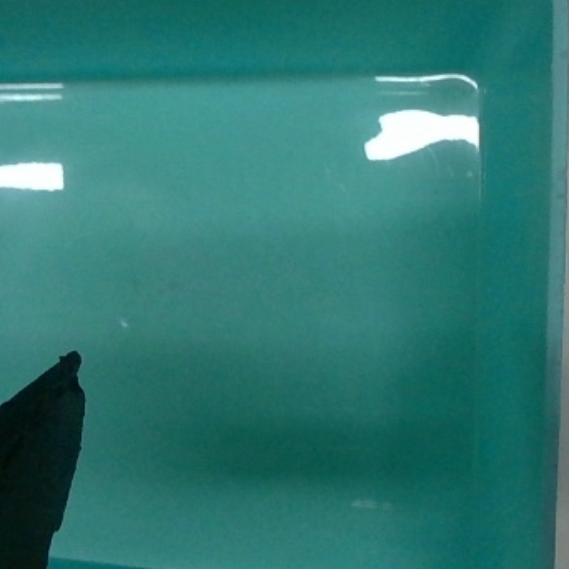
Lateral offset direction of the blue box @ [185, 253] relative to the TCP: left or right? Left.
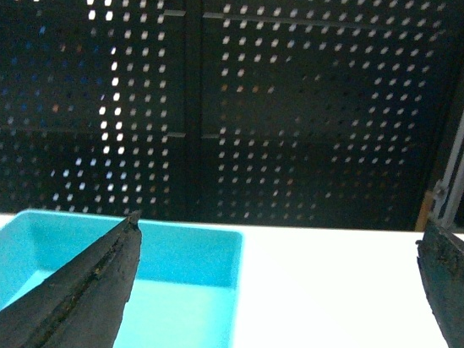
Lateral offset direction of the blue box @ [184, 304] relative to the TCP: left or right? Left.
